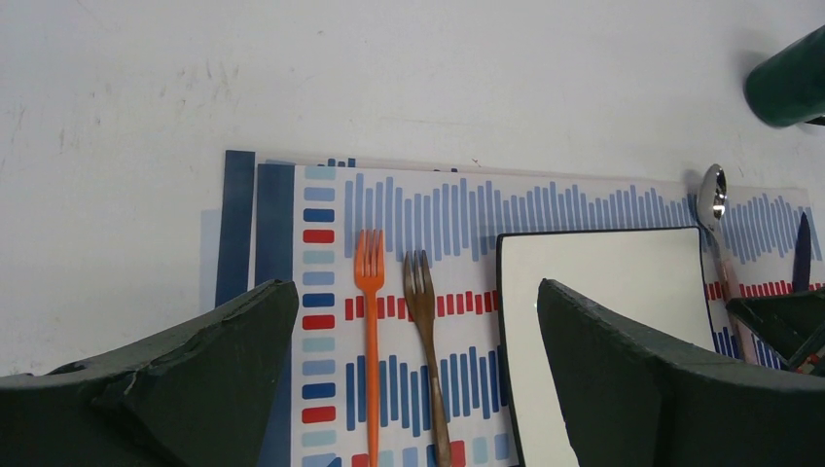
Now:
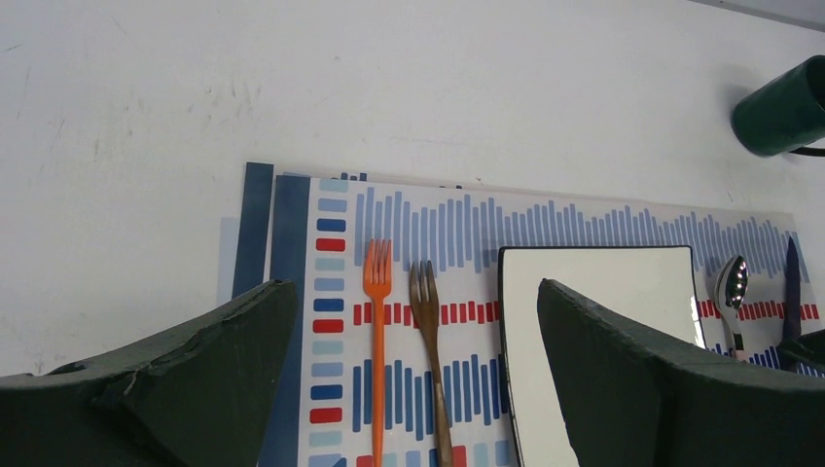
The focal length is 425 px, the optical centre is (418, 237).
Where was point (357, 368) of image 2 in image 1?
[350, 364]
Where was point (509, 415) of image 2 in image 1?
[508, 408]
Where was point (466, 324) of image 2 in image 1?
[463, 315]
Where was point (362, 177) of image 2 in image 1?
[350, 163]
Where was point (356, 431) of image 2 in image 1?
[351, 429]
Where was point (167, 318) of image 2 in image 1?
[148, 319]
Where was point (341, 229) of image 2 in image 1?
[330, 219]
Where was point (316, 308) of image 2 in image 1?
[306, 304]
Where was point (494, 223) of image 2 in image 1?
[492, 208]
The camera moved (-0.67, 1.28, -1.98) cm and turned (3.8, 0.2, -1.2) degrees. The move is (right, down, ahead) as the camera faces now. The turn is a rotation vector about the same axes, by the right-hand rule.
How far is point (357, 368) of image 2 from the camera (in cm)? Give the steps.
Match in image 1: (350, 364)
Lens distortion: small
Corrected for the turn = (350, 364) rotated by (-3.8, -0.2, 1.2) degrees = (344, 394)
Parallax in y = 394 - 368 = 26 px
Pixels from centre = 394 - 237 = 157 px
Depth = (focal length * move down - pixels from centre * move ahead) / parallax = (425 * 1.28 - 157 * (-1.98)) / 26 = (544 - (-310.86)) / 26 = 854.86 / 26 = 32.9 cm
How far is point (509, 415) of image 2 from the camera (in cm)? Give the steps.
Match in image 1: (508, 408)
Lens distortion: small
Corrected for the turn = (508, 408) rotated by (-3.8, -0.2, 1.2) degrees = (505, 443)
Parallax in y = 443 - 415 = 28 px
Pixels from centre = 443 - 237 = 206 px
Depth = (focal length * move down - pixels from centre * move ahead) / parallax = (425 * 1.28 - 206 * (-1.98)) / 28 = (544 - (-407.88)) / 28 = 951.88 / 28 = 34.0 cm
